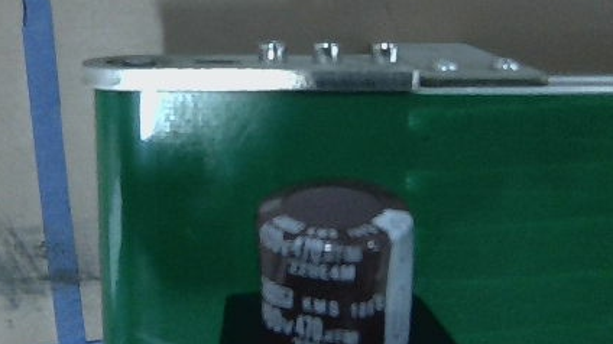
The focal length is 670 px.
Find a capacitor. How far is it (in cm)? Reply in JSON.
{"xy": [336, 240], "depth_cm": 12.4}
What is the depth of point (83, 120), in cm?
23.3
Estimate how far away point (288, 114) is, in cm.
16.6
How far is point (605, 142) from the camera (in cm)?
17.1
